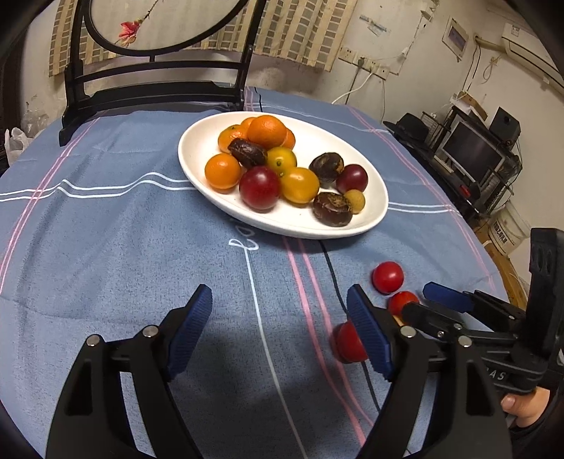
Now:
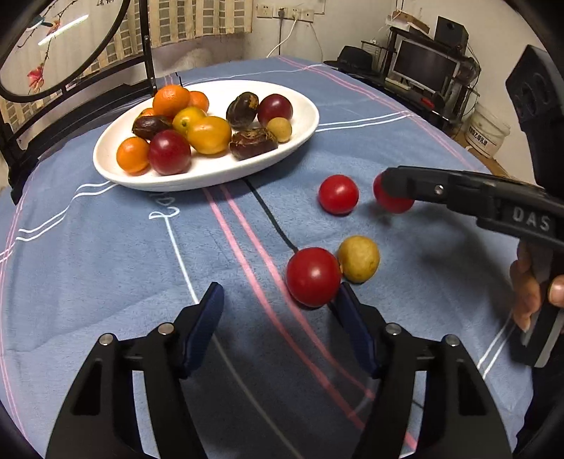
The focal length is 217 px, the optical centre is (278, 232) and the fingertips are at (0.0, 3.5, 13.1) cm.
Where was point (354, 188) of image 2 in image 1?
[402, 277]
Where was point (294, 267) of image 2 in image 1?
[344, 329]
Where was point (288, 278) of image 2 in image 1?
[338, 336]
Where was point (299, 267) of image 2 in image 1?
[347, 330]
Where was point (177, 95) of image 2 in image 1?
[276, 129]
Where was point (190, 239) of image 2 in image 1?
[265, 279]
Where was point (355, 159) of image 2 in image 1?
[403, 245]
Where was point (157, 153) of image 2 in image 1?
[254, 186]
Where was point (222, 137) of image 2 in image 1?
[311, 192]
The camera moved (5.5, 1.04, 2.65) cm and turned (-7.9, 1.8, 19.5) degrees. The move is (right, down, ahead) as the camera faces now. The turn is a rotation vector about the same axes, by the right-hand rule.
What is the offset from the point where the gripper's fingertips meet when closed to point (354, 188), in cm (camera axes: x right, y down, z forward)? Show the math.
Match in image 1: (402, 277)
Lens distortion: too large to triangulate
Depth by eye ≈ 15.0 cm
Right of the camera ≈ 5.5 cm
Down from the camera ≈ -3.2 cm
Offset = (right, down, depth) − fingertips = (5.5, -3.2, 15.0) − (0.0, 3.5, 13.1) = (5.5, -6.7, 1.9) cm
Would closing now pinch that exact spot? no
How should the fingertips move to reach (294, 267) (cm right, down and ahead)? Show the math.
Match in image 1: (344, 329)
Lens distortion: too large to triangulate
Depth by eye ≈ 11.2 cm
Right of the camera = (x − centre x) × depth ÷ focal length = (294 − 278) × 11.2 ÷ 217 = 0.8 cm
Down from the camera = (y − centre y) × depth ÷ focal length = (267 − 232) × 11.2 ÷ 217 = 1.8 cm
Offset = (right, down, depth) − fingertips = (0.8, 1.8, 11.2) − (0.0, 3.5, 13.1) = (0.8, -1.7, -1.9) cm
Would closing now pinch that exact spot? no
